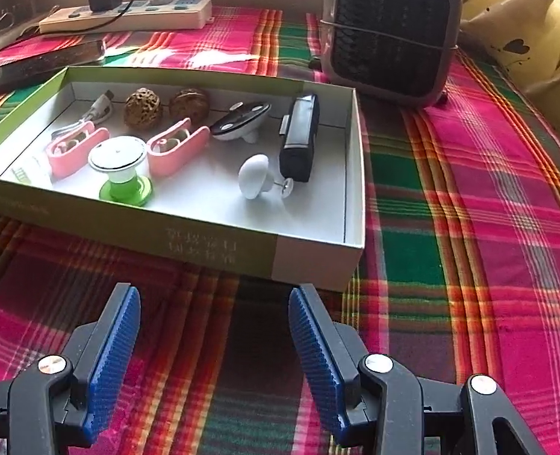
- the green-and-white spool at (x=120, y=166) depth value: 0.178 m
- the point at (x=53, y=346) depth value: 0.143 m
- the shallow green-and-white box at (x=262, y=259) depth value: 0.167 m
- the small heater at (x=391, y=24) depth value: 0.256 m
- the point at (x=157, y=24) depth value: 0.407 m
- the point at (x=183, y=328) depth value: 0.160 m
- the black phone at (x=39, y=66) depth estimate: 0.312 m
